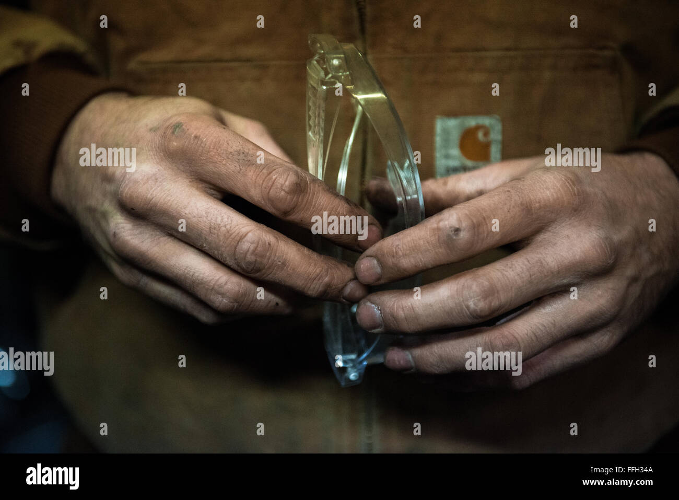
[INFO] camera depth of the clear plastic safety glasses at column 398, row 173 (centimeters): 30.7
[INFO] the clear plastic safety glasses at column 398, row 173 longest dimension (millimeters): 150
